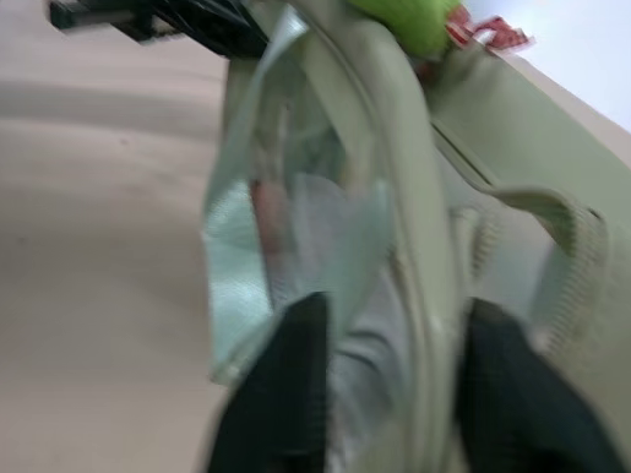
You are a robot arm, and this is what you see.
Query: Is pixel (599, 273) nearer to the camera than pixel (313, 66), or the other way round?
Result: pixel (599, 273)
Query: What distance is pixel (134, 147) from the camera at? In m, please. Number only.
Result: 0.357
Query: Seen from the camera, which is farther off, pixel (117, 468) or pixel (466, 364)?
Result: pixel (117, 468)
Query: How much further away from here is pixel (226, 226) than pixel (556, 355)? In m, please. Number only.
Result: 0.124
